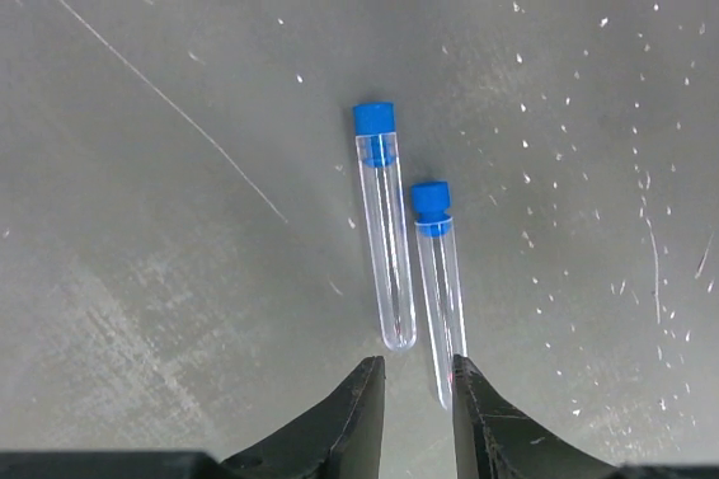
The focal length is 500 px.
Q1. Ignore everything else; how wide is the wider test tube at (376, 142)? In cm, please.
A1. about 1.3 centimetres

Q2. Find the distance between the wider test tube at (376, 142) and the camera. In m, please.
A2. about 0.156 metres

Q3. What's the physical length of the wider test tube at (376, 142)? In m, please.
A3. about 0.088 metres

